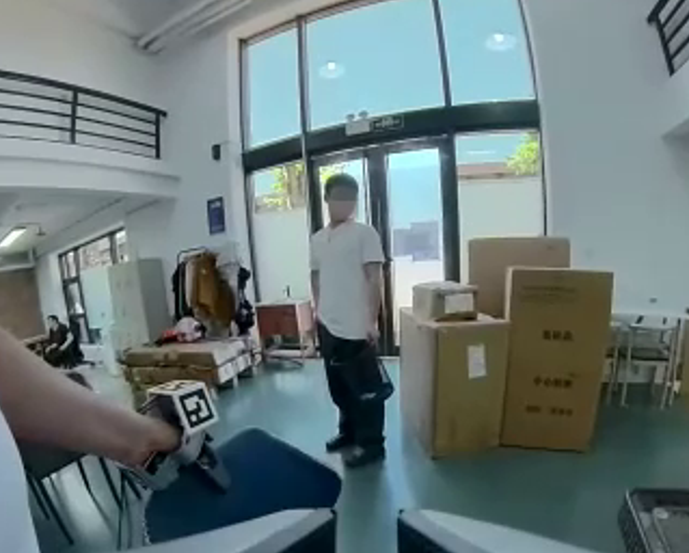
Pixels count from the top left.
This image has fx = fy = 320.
Say which is nearer to the lens: pixel x=558, y=489 or the chair at pixel x=245, y=471.
=> the chair at pixel x=245, y=471
Say the depth of pixel x=376, y=493. Give it in meters. No need to be exact.
=> 1.4 m
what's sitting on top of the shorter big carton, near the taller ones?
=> a small cardboard box
Nearer to camera: pixel x=385, y=504, or pixel x=495, y=221?
=> pixel x=385, y=504
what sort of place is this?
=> a big indoor hall with a greenish floor
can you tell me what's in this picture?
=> a person in a white t-shirt and dark pants stands holding a dark bag near some big cardboard boxes, with tall windows behind and someone's arm holding a device with a black and white marker on it in front.
